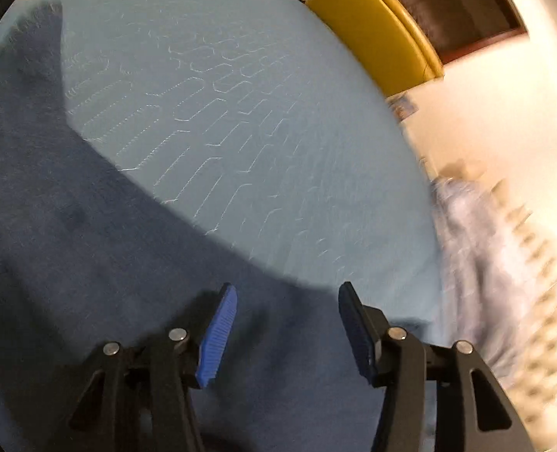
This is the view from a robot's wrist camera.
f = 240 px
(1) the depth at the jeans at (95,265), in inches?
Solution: The camera is 3.7 inches from the jeans at (95,265).
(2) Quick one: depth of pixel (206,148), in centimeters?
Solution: Around 16.8 centimeters.
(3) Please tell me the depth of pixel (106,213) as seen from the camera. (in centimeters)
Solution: The camera is 10.4 centimeters from pixel (106,213).
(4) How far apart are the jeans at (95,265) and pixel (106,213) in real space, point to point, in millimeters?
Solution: It's about 29 millimeters.
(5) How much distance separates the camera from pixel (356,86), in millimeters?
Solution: It's about 700 millimeters away.
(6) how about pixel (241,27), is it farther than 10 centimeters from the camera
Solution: Yes
